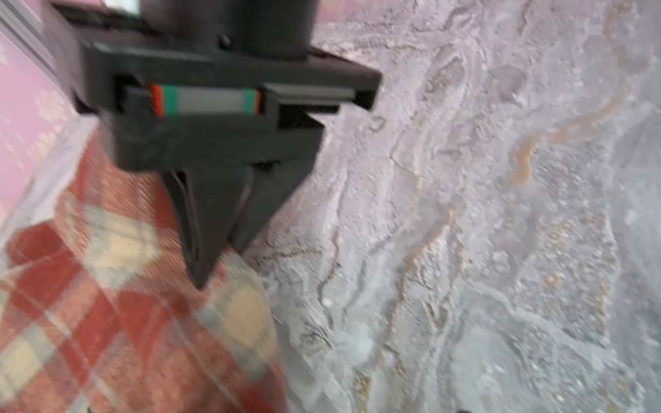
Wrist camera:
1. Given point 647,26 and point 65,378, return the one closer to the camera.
Point 65,378 is closest.
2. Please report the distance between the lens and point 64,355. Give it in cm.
Looks like 19.6 centimetres.
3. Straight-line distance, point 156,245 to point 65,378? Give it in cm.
Straight line: 12.8 centimetres.
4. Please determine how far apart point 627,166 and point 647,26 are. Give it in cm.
My estimate is 9.4 centimetres.
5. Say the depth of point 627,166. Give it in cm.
Somewhere near 18.0 centimetres.
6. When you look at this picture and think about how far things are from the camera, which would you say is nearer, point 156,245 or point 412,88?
Point 156,245 is nearer the lens.
